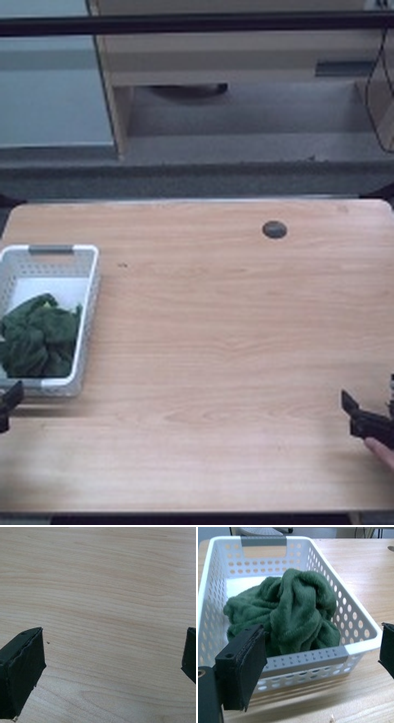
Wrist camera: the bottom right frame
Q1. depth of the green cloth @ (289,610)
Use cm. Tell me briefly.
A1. From the lens, the green cloth @ (289,610) is about 17.9 cm away.

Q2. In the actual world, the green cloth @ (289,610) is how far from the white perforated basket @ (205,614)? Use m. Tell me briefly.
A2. As the crow flies, the green cloth @ (289,610) to the white perforated basket @ (205,614) is 0.086 m.

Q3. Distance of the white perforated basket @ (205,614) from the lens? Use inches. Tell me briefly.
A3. The white perforated basket @ (205,614) is at a depth of 7.3 in.

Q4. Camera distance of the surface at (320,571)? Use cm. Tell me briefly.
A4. The distance between the lens and the surface at (320,571) is 28.5 cm.

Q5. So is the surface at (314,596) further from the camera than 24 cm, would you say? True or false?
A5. false

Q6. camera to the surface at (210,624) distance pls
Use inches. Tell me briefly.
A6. Seen from the camera, the surface at (210,624) lies at a depth of 7.7 in.

